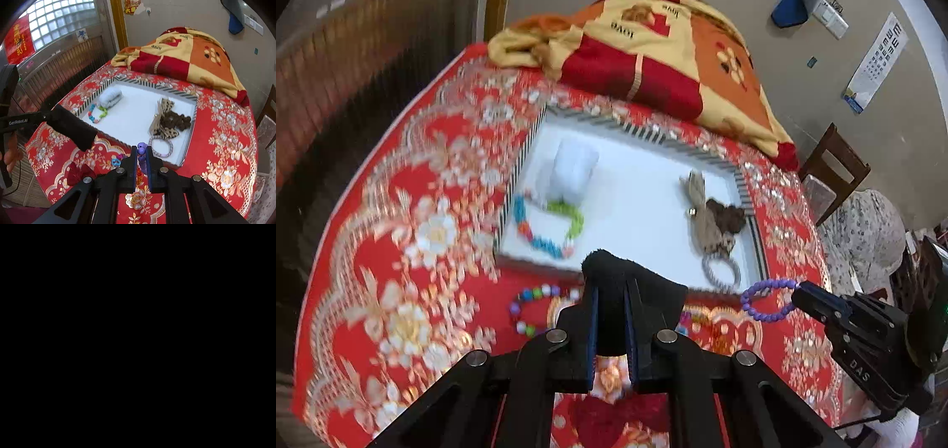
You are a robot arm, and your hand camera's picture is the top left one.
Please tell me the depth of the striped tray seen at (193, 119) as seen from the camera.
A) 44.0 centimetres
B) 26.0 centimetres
B
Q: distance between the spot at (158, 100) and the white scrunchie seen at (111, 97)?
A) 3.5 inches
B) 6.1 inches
B
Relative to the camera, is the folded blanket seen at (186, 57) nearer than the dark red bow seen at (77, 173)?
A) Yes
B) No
B
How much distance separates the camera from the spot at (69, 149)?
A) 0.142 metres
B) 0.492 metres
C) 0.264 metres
C
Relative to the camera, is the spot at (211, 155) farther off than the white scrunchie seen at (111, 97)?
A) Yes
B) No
B
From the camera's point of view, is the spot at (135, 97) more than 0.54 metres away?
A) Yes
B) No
B
